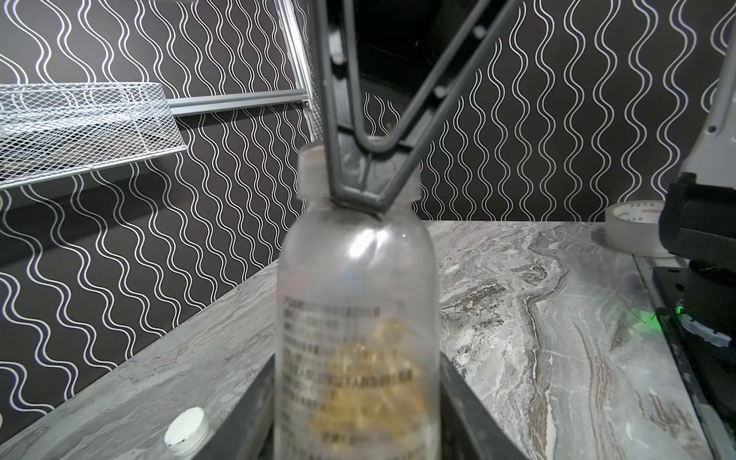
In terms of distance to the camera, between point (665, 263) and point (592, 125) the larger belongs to point (592, 125).
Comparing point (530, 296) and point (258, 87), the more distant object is point (258, 87).
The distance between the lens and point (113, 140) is 39.2 cm.
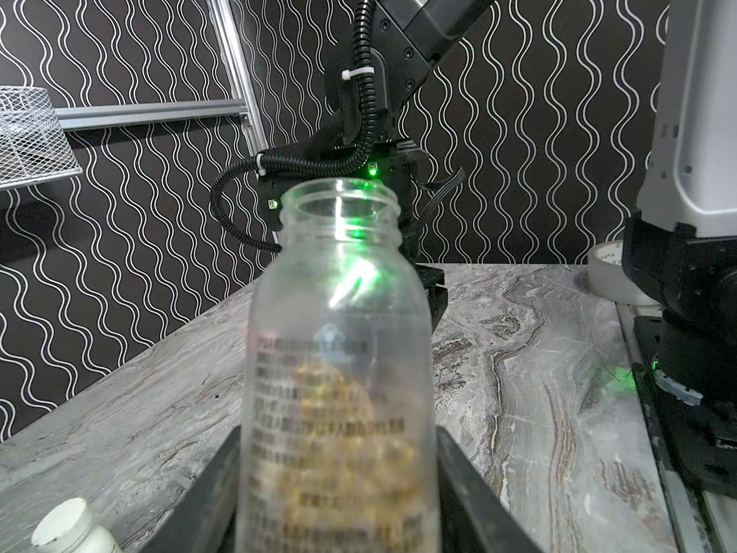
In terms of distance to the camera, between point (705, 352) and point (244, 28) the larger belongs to point (244, 28).
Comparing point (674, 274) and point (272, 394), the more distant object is point (674, 274).
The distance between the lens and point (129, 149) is 57.6 cm.
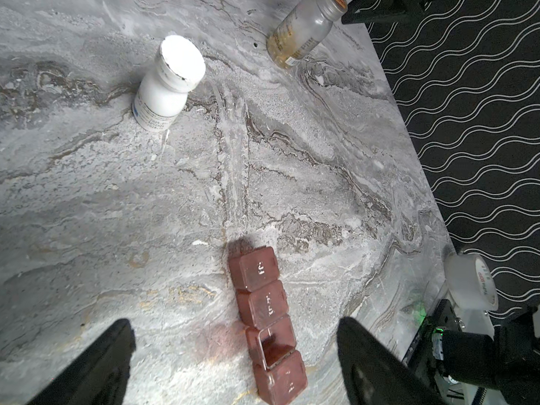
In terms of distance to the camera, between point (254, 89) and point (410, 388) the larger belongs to point (254, 89).
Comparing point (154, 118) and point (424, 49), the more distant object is point (424, 49).
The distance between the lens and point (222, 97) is 26.3 cm.
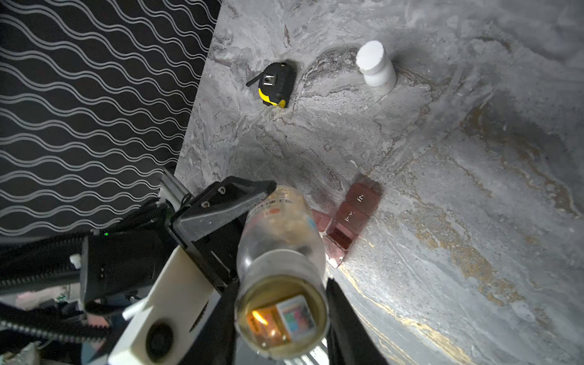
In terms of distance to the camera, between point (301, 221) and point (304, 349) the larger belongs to point (301, 221).
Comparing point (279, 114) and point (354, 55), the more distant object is point (279, 114).
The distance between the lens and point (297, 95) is 38.4 cm.
